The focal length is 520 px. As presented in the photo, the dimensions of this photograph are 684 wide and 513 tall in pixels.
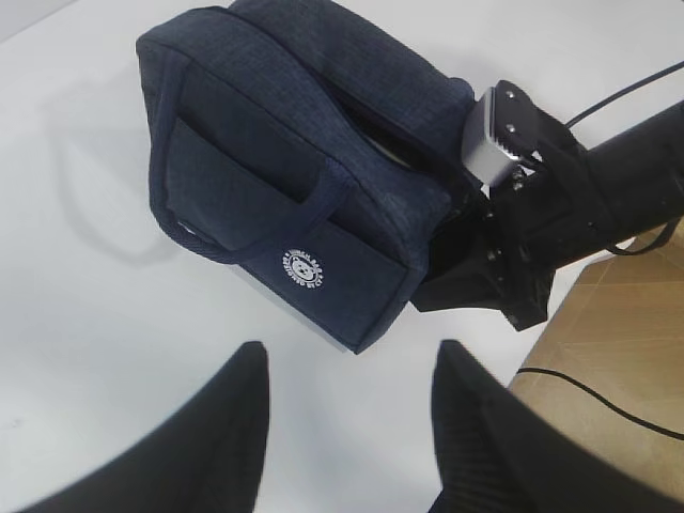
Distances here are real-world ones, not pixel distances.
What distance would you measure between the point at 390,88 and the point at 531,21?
0.44 metres

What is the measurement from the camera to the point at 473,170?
10.46 inches

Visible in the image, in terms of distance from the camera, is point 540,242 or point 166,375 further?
point 166,375

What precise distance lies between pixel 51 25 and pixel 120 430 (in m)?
0.40

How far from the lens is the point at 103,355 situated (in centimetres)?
39.9

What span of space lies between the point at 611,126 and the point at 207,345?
46.7 centimetres

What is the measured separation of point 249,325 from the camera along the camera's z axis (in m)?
0.42

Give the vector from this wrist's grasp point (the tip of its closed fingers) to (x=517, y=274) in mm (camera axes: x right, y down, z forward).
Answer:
(90, -17, 158)

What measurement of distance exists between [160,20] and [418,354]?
0.42 meters

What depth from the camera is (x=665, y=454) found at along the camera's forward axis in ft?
3.63

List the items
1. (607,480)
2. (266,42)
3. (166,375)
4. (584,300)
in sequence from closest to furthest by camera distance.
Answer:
(607,480), (266,42), (166,375), (584,300)

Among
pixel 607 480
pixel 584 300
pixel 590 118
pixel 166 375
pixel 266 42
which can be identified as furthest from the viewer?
pixel 584 300

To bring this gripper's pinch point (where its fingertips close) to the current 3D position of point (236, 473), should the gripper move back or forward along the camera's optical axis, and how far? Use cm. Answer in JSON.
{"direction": "back", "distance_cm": 3.3}

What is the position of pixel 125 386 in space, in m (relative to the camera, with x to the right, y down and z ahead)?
(-0.160, 0.109, 0.392)

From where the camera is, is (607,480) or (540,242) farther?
(540,242)

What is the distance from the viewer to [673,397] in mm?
1160

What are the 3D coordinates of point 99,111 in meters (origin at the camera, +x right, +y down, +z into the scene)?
(-0.224, -0.118, 0.490)

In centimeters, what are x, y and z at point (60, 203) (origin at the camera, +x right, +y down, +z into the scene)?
(-23.7, -3.0, 44.7)

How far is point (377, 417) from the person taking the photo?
1.331 feet

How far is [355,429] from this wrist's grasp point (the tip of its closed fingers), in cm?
30.0

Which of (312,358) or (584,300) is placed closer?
(312,358)

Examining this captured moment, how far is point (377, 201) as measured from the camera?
248mm

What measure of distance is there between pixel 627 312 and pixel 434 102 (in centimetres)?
117.6

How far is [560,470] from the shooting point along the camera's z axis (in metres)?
0.07

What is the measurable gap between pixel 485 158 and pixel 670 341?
1.21 meters

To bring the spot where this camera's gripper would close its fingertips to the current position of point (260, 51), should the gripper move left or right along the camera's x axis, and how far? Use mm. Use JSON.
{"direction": "left", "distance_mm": 43}

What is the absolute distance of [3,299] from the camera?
407 millimetres
